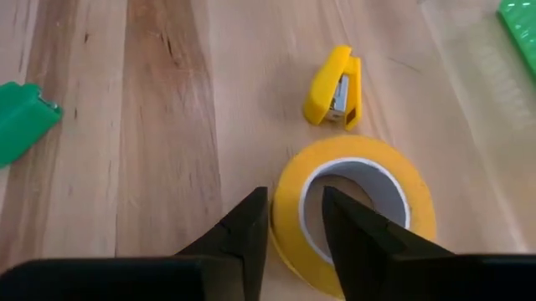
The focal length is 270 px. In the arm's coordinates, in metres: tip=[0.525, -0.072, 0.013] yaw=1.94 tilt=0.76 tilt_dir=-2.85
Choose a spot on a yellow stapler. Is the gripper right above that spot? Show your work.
Yellow stapler: pixel (337, 86)
Going straight down, the gripper lands at: (299, 196)
Error right in the image ≈ 0.020 m
Error up in the image ≈ 0.054 m
Image right, in the arm's axes = (cos(yaw), sin(yaw)) = (cos(1.94), sin(1.94)) = (-0.361, 0.933)
Image up, in the arm's axes = (-sin(yaw), cos(yaw)) = (-0.933, -0.361)
Move = error right × image right + error up × image up = 0.020 × (-0.361, 0.933) + 0.054 × (-0.933, -0.361) = (-0.058, -0.001) m
Target = tip + move = (0.525, -0.072) + (-0.058, -0.001) = (0.467, -0.073) m
Length of the move = √((-0.058)² + (-0.001)²) = 0.058 m
Lined up (within 0.02 m)? 0.058 ≥ 0.02, so no
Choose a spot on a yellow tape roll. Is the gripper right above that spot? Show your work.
Yellow tape roll: pixel (287, 202)
Going straight down, the gripper lands at: (299, 196)
Error right in the image ≈ -0.006 m
Error up in the image ≈ -0.005 m
Image right, in the arm's axes = (cos(yaw), sin(yaw)) = (cos(1.94), sin(1.94)) = (-0.361, 0.933)
Image up, in the arm's axes = (-sin(yaw), cos(yaw)) = (-0.933, -0.361)
Move = error right × image right + error up × image up = -0.006 × (-0.361, 0.933) + (-0.005) × (-0.933, -0.361) = (0.007, -0.004) m
Target = tip + move = (0.525, -0.072) + (0.007, -0.004) = (0.532, -0.076) m
Length of the move = √(0.007² + (-0.004)²) = 0.008 m
Lined up (within 0.02 m)? 0.008 < 0.02, so yes
